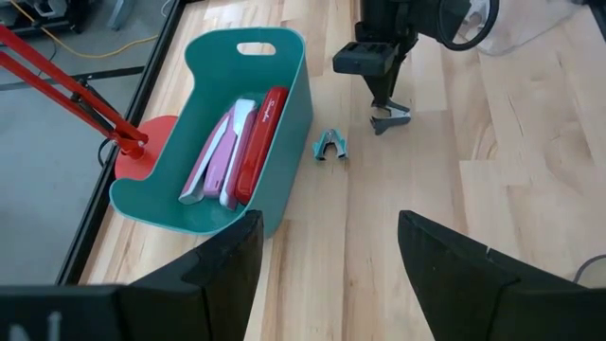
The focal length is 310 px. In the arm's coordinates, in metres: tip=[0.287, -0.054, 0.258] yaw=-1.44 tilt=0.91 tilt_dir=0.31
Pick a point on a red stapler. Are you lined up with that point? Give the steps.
Red stapler: at (259, 142)
Going straight down, the gripper lands at: (371, 314)
Gap right in the image ~ -0.118 m
Gap up in the image ~ 0.200 m
Image right, in the arm's axes = (cos(yaw), sin(yaw)) = (cos(-1.44), sin(-1.44)) = (0.130, -0.991)
Image up, in the arm's axes = (-sin(yaw), cos(yaw)) = (0.991, 0.130)
Move = gap right * image right + gap up * image up = -0.118 * (0.130, -0.991) + 0.200 * (0.991, 0.130) = (0.183, 0.143) m
Goal = tip + move = (0.287, -0.054) + (0.183, 0.143) = (0.470, 0.089) m
Distance to move = sqrt(0.183**2 + 0.143**2) = 0.232 m
Lined up (within 0.02 m)? 0.232 >= 0.02, so no
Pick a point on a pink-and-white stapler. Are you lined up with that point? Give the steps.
Pink-and-white stapler: at (222, 152)
Going straight down, the gripper lands at: (371, 314)
Gap right in the image ~ -0.181 m
Gap up in the image ~ 0.209 m
Image right, in the arm's axes = (cos(yaw), sin(yaw)) = (cos(-1.44), sin(-1.44)) = (0.130, -0.991)
Image up, in the arm's axes = (-sin(yaw), cos(yaw)) = (0.991, 0.130)
Move = gap right * image right + gap up * image up = -0.181 * (0.130, -0.991) + 0.209 * (0.991, 0.130) = (0.184, 0.207) m
Goal = tip + move = (0.287, -0.054) + (0.184, 0.207) = (0.471, 0.153) m
Distance to move = sqrt(0.184**2 + 0.207**2) = 0.277 m
Lined up (within 0.02 m)? 0.277 >= 0.02, so no
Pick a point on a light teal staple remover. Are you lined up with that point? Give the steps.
Light teal staple remover: at (330, 146)
Going straight down, the gripper lands at: (371, 314)
Gap right in the image ~ -0.033 m
Gap up in the image ~ 0.217 m
Image right, in the arm's axes = (cos(yaw), sin(yaw)) = (cos(-1.44), sin(-1.44)) = (0.130, -0.991)
Image up, in the arm's axes = (-sin(yaw), cos(yaw)) = (0.991, 0.130)
Move = gap right * image right + gap up * image up = -0.033 * (0.130, -0.991) + 0.217 * (0.991, 0.130) = (0.211, 0.061) m
Goal = tip + move = (0.287, -0.054) + (0.211, 0.061) = (0.498, 0.007) m
Distance to move = sqrt(0.211**2 + 0.061**2) = 0.220 m
Lined up (within 0.02 m)? 0.220 >= 0.02, so no
